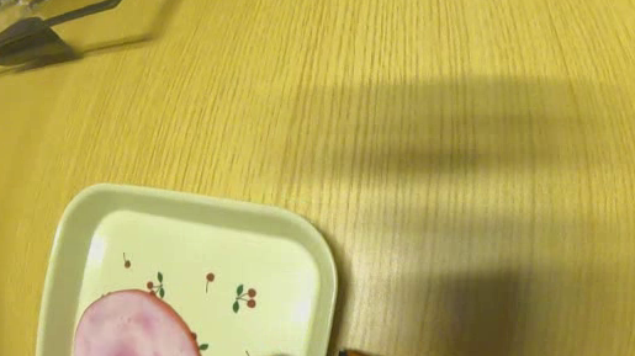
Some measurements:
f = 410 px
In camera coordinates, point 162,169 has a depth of 18 cm.
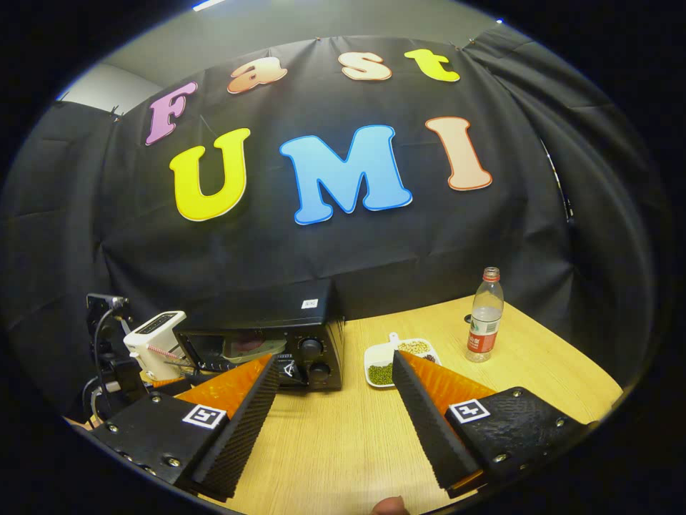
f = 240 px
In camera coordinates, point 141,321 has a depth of 64 cm.
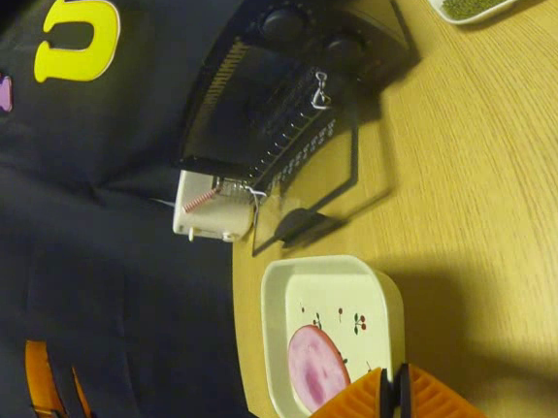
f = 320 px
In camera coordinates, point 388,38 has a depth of 24 cm.
